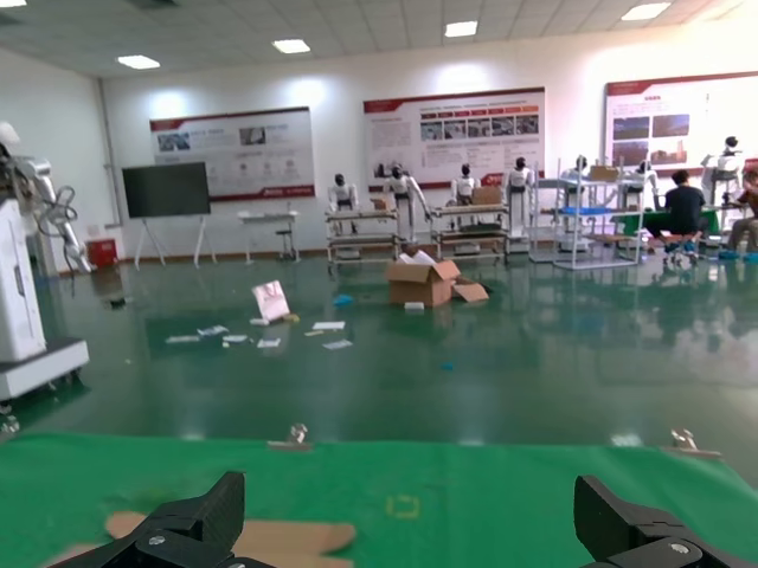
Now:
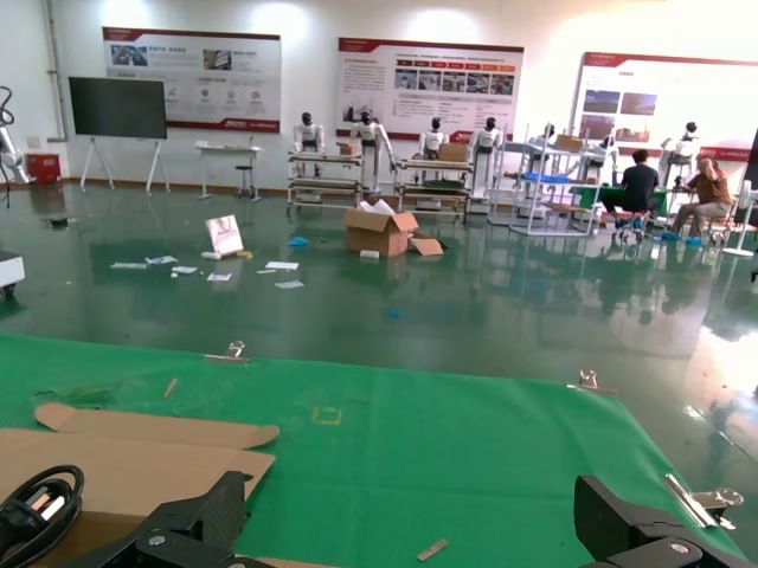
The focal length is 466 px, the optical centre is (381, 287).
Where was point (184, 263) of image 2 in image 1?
[234, 331]
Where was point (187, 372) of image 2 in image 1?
[252, 464]
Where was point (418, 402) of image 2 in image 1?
[499, 483]
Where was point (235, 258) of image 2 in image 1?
[282, 322]
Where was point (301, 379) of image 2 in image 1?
[369, 463]
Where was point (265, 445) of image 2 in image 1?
[342, 549]
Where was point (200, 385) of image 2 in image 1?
[267, 478]
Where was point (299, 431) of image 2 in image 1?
[375, 528]
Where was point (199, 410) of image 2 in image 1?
[268, 508]
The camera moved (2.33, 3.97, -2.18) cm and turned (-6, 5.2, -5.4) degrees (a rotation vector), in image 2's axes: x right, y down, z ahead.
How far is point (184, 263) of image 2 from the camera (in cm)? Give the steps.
In image 1: (234, 331)
Lens distortion: small
With the camera's turn undone = (234, 331) rotated by (6, -5.2, 5.4) degrees = (185, 266)
Parallax in y = 266 − 263 = 3 px, too small to triangulate
Depth ≈ 397.3 cm
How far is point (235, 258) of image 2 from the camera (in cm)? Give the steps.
In image 1: (282, 322)
Lens distortion: small
With the camera's turn undone = (282, 322) rotated by (6, -5.2, 5.4) degrees = (236, 262)
Parallax in y = 262 − 258 = 4 px, too small to triangulate
Depth ≈ 424.4 cm
